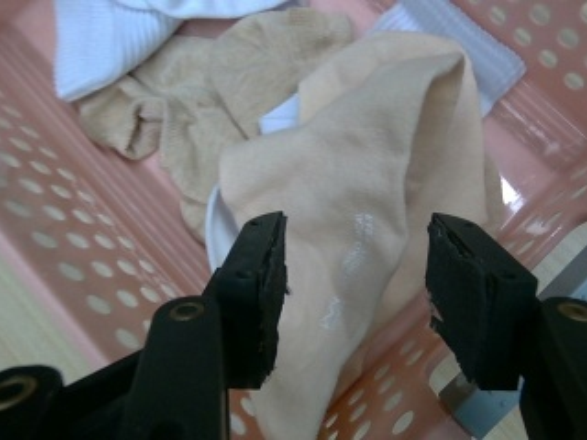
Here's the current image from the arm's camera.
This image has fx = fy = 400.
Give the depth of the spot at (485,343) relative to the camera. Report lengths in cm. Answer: Somewhere near 6.9 centimeters.
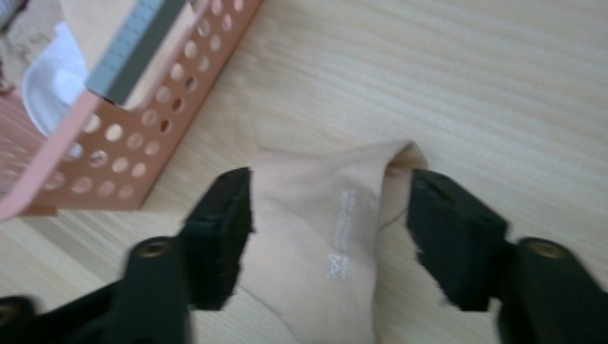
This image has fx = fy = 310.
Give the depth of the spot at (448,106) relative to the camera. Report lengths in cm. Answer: Somewhere near 18.0 centimeters.
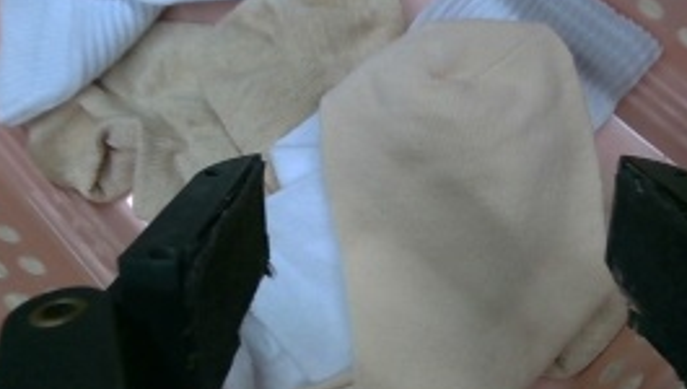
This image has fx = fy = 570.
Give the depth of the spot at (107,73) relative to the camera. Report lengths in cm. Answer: Somewhere near 20.9 centimeters.
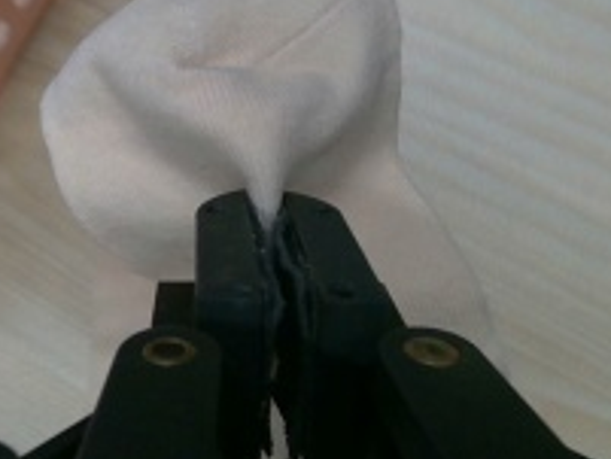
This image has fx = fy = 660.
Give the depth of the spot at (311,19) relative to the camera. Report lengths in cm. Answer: Somewhere near 12.1 centimeters.
